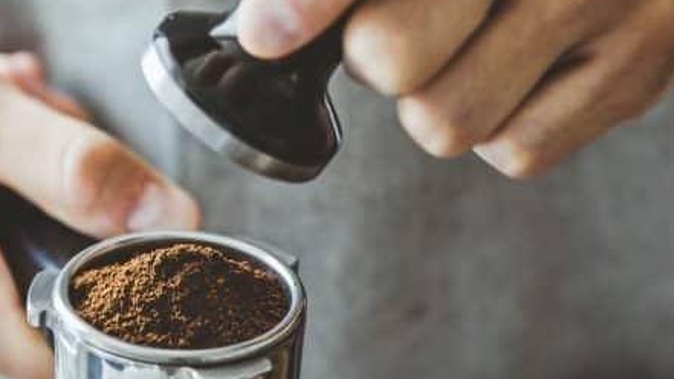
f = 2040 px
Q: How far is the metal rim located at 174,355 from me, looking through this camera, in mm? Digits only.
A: 521
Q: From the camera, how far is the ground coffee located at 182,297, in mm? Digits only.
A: 549
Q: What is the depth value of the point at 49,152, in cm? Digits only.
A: 70
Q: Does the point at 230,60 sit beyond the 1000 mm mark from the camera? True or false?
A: False
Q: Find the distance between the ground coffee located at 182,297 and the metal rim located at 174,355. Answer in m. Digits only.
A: 0.03
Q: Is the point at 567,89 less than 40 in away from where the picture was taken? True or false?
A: True
